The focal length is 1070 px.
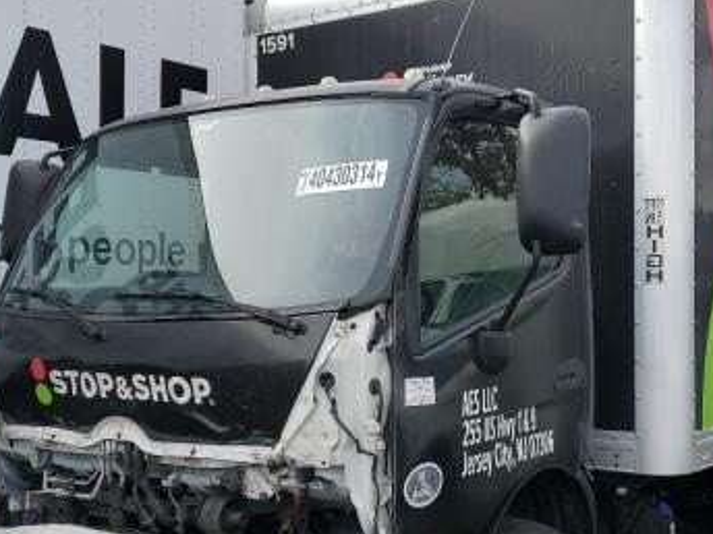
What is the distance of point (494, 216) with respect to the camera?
390cm

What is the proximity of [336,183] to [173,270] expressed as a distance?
2.13 feet

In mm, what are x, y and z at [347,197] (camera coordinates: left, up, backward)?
(28, 225, -3553)

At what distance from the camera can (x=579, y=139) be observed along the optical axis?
11.6 ft

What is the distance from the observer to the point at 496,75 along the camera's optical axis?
4.83 metres

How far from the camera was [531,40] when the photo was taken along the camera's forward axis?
466 centimetres

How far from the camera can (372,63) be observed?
5213mm

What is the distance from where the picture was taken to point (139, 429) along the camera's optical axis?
3.53m

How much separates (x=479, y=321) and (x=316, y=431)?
79 cm

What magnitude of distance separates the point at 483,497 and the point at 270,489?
2.53ft

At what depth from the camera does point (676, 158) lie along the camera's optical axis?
426 cm

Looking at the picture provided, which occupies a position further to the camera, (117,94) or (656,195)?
(117,94)

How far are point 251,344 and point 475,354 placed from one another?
77 centimetres

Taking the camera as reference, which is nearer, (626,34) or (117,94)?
(626,34)

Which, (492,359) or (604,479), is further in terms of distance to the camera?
(604,479)

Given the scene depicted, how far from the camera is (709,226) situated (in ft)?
14.8

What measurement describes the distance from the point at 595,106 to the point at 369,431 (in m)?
1.98

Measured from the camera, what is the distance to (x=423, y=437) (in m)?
3.34

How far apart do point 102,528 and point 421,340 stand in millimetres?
1287

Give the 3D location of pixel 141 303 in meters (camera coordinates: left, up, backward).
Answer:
(0.72, -0.13, -3.69)

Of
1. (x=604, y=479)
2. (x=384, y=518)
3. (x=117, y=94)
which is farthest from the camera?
(x=117, y=94)

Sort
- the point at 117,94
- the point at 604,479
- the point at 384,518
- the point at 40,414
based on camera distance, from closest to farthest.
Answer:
the point at 384,518 → the point at 40,414 → the point at 604,479 → the point at 117,94

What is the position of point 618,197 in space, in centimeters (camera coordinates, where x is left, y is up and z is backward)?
(-108, 29, -437)
